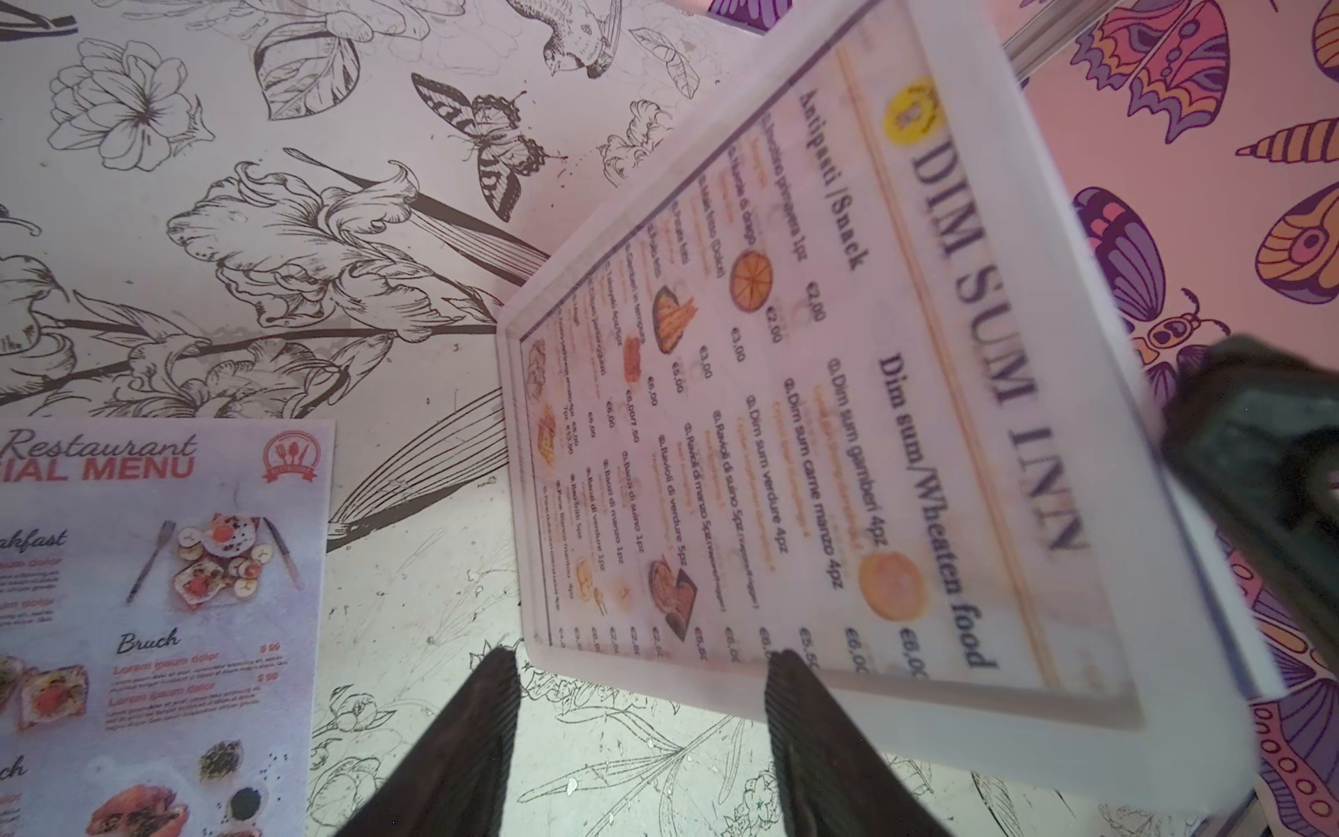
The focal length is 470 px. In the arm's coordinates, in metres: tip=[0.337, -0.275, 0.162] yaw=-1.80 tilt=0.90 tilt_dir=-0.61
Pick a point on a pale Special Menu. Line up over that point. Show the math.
Pale Special Menu: at (797, 466)
Where the gripper would land: (512, 626)
Error right in the picture ≈ 0.040 m
Error up in the picture ≈ 0.043 m
Picture right, in the arm's axes = (cos(yaw), sin(yaw)) = (cos(-1.80), sin(-1.80)) = (-0.227, -0.974)
Picture up, in the arm's axes = (-sin(yaw), cos(yaw)) = (0.974, -0.227)
Move = error right * picture right + error up * picture up = 0.040 * (-0.227, -0.974) + 0.043 * (0.974, -0.227) = (0.033, -0.049) m
New position = tip + move = (0.337, -0.275) + (0.033, -0.049) = (0.370, -0.324) m
Distance to move = sqrt(0.033^2 + (-0.049)^2) = 0.059 m
Lined up before the move (within 0.02 m)? 0.059 >= 0.02, so no
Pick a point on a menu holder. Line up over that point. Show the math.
Menu holder: at (834, 423)
Where the gripper would land: (512, 626)
Error right in the picture ≈ 0.043 m
Error up in the picture ≈ 0.051 m
Picture right, in the arm's axes = (cos(yaw), sin(yaw)) = (cos(-1.80), sin(-1.80)) = (-0.227, -0.974)
Picture up, in the arm's axes = (-sin(yaw), cos(yaw)) = (0.974, -0.227)
Move = error right * picture right + error up * picture up = 0.043 * (-0.227, -0.974) + 0.051 * (0.974, -0.227) = (0.040, -0.053) m
New position = tip + move = (0.337, -0.275) + (0.040, -0.053) = (0.377, -0.328) m
Distance to move = sqrt(0.040^2 + (-0.053)^2) = 0.066 m
Lined up before the move (within 0.02 m)? 0.066 >= 0.02, so no
